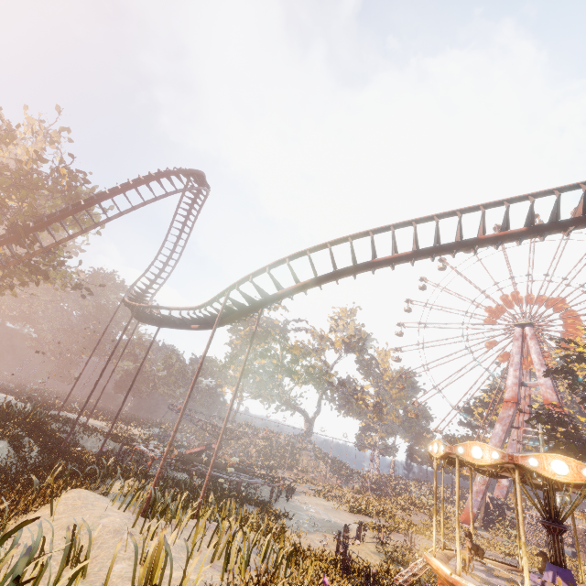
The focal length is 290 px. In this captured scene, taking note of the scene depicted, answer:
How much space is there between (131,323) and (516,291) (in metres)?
81.8

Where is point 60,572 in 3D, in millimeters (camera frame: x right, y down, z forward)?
(-3952, 4762, 4988)

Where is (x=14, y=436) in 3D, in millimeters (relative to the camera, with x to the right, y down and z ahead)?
(-12735, 6545, 13383)

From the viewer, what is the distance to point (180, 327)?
1927 cm

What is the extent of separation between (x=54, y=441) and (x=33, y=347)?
84115mm

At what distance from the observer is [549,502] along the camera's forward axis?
10.4 m

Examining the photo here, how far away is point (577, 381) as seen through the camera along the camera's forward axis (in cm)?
2723

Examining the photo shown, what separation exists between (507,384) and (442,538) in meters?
37.0

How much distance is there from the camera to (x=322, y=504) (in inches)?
937

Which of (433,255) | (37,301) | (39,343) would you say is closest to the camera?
(433,255)

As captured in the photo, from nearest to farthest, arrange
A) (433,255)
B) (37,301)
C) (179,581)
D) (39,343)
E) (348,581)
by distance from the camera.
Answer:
(179,581), (348,581), (433,255), (37,301), (39,343)

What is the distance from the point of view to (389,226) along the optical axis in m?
12.6

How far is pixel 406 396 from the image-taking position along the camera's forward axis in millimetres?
76625

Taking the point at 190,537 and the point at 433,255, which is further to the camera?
the point at 433,255

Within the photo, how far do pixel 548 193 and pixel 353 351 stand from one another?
57.0 meters

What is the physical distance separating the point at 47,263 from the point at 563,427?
145 ft

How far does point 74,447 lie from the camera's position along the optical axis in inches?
742

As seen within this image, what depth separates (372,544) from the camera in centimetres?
1577

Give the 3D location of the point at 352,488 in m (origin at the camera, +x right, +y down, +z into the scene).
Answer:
(8.99, 29.77, 44.62)

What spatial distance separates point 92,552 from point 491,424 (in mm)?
60696

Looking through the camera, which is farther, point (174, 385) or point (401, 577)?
point (174, 385)

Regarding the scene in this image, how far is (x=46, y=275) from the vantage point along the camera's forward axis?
75.3 feet

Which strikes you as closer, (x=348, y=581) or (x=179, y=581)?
(x=179, y=581)
